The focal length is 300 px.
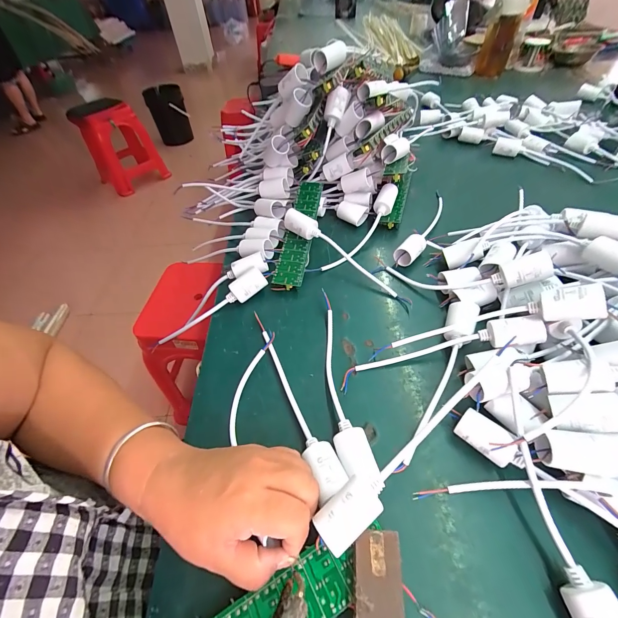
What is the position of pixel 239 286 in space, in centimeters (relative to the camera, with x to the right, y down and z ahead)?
(-8.6, -2.8, 38.1)

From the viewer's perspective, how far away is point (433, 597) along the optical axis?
0.213 meters

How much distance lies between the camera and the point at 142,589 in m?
0.249

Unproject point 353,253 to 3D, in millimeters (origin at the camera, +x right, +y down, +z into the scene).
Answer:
(63, -79, 436)

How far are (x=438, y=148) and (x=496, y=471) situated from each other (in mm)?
617

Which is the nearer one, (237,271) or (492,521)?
(492,521)

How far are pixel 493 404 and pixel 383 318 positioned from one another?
0.465 feet

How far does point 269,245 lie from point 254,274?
0.229 ft

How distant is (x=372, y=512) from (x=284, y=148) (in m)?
0.464

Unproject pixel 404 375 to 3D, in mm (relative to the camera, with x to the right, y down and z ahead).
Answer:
(100, 69, 317)

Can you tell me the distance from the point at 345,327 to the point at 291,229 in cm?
16.7

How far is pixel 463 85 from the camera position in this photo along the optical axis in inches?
35.46

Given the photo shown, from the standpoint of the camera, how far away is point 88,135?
196.0 cm

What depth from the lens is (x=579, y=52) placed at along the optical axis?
33.42 inches

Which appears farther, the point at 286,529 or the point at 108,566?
the point at 108,566

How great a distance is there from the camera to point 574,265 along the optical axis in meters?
0.347

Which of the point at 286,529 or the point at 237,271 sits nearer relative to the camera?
the point at 286,529

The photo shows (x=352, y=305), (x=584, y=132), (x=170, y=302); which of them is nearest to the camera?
(x=352, y=305)

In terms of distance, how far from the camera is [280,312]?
0.384m

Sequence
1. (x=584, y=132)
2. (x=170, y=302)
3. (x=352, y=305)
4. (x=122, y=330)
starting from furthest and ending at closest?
(x=122, y=330)
(x=170, y=302)
(x=584, y=132)
(x=352, y=305)

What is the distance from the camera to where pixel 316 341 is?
1.150 feet

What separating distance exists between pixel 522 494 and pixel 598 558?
0.189ft

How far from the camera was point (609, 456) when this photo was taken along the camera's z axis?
22.2cm
